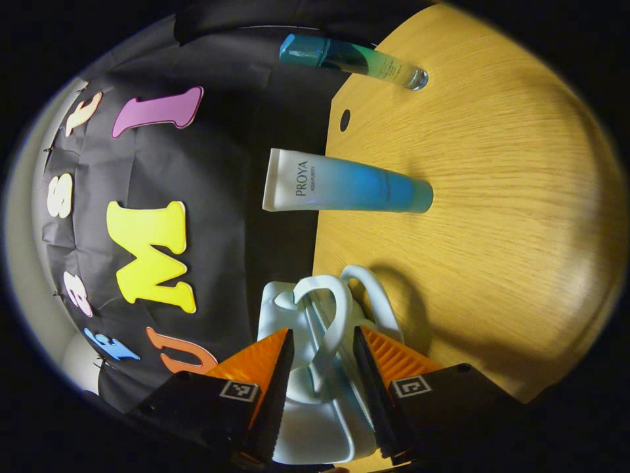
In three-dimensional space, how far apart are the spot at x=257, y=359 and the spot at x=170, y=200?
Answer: 0.501 m
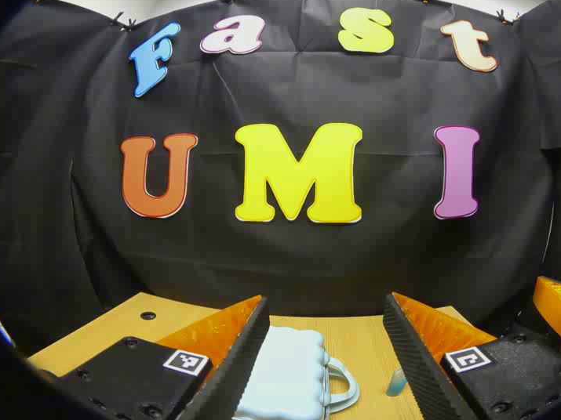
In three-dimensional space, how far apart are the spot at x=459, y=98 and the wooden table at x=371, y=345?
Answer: 0.835 m
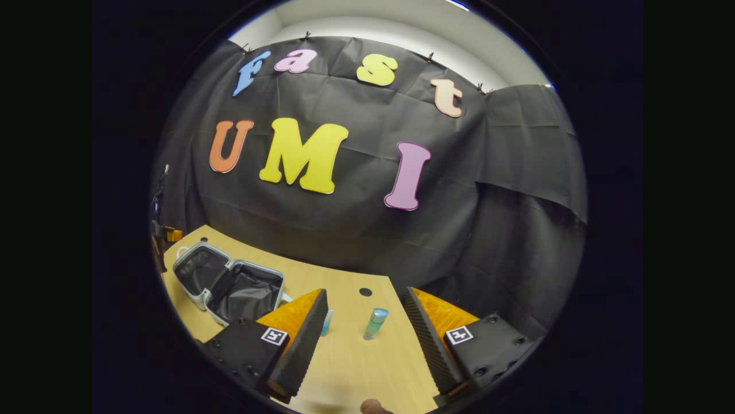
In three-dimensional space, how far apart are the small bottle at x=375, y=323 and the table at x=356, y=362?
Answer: 0.156 m
